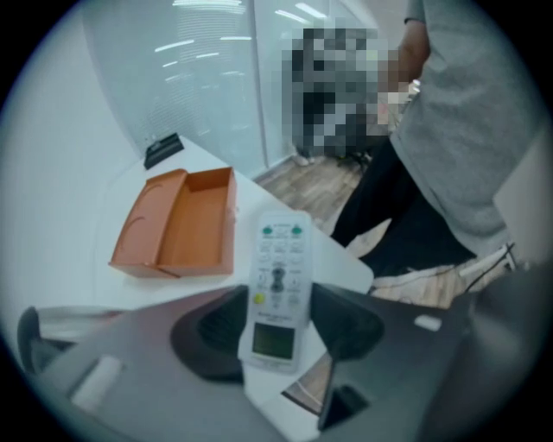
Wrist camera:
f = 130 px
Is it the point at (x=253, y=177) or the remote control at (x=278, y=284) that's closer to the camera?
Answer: the remote control at (x=278, y=284)
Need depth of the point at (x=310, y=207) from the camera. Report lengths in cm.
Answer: around 125.8 centimeters
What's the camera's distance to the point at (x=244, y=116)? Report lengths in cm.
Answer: around 95.5 centimeters
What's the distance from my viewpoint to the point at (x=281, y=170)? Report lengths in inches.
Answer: around 62.9 inches
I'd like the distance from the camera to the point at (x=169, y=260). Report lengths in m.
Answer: around 0.203 meters
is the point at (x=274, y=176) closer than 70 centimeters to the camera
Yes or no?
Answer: no
